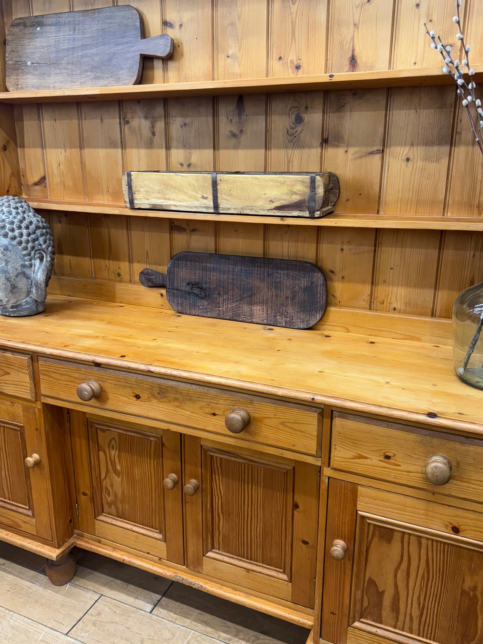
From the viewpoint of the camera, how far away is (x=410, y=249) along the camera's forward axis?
4.89 ft

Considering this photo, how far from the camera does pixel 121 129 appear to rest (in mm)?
1739

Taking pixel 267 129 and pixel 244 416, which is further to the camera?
pixel 267 129

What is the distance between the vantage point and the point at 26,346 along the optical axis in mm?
1495

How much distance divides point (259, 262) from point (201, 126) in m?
0.46

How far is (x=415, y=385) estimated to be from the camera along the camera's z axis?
4.00 ft

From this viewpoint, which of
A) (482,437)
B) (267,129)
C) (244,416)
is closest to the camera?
(482,437)

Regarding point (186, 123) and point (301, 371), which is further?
point (186, 123)

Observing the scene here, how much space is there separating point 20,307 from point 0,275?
131mm

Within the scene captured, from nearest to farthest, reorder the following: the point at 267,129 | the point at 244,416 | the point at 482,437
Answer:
the point at 482,437
the point at 244,416
the point at 267,129

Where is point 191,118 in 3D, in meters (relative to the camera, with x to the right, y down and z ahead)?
(-0.16, -0.64, 1.64)

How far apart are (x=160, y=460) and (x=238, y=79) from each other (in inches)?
43.0

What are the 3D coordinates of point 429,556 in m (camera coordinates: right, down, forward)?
(0.42, 0.53, 1.17)

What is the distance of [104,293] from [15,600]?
1.04 m

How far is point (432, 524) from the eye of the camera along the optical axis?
1.14 meters

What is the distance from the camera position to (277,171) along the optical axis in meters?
1.57

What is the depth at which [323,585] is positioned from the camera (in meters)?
1.30

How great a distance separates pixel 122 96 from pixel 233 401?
40.6 inches

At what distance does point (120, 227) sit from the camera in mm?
1851

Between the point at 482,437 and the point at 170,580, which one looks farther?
the point at 170,580

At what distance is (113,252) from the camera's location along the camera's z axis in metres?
1.89

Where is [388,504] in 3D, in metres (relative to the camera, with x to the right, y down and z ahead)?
(0.33, 0.41, 1.18)

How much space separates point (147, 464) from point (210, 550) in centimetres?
30
